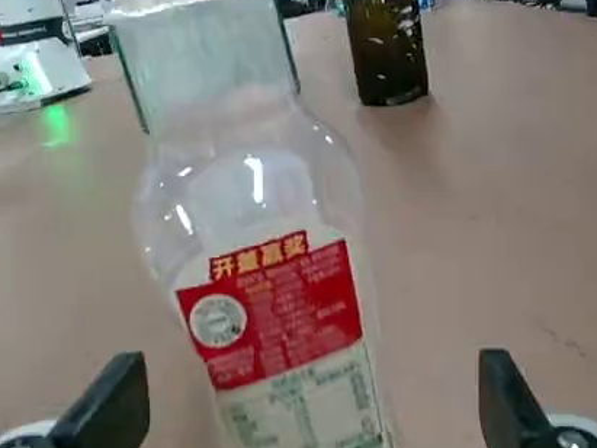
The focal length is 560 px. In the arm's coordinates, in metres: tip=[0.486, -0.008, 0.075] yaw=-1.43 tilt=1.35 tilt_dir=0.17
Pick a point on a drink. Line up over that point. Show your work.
Drink: pixel (263, 285)
Going straight down, the gripper lands at: (318, 352)
Error right in the image ≈ -0.006 m
Error up in the image ≈ -0.018 m, after correcting for the viewing angle (in raw pixels, the point is above the landing spot)
Image right, in the arm's axes = (cos(yaw), sin(yaw)) = (cos(-1.43), sin(-1.43)) = (0.140, -0.990)
Image up, in the arm's axes = (-sin(yaw), cos(yaw)) = (0.990, 0.140)
Move = error right * image right + error up * image up = -0.006 * (0.140, -0.990) + (-0.018) * (0.990, 0.140) = (-0.019, 0.003) m
Target = tip + move = (0.486, -0.008) + (-0.019, 0.003) = (0.467, -0.005) m
Distance to move = sqrt((-0.019)^2 + 0.003^2) = 0.019 m
Lined up before moving (within 0.02 m)? 0.019 < 0.02, so yes
